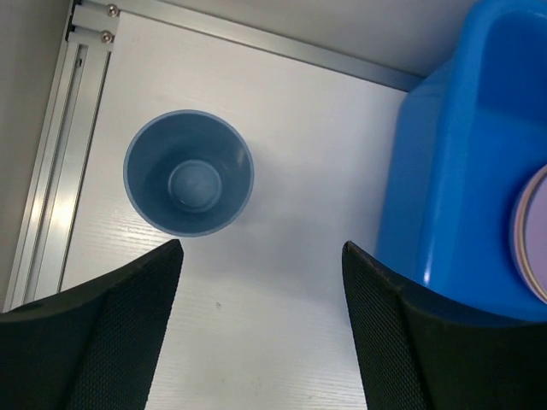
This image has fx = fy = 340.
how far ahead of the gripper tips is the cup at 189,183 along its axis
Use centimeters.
15.7 cm
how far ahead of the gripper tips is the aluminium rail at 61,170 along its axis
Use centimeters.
15.6 cm
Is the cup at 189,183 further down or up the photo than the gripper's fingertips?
up
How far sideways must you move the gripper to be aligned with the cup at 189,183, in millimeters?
left: 82 mm
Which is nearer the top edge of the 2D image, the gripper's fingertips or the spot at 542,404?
the gripper's fingertips
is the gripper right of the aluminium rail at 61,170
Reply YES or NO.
YES
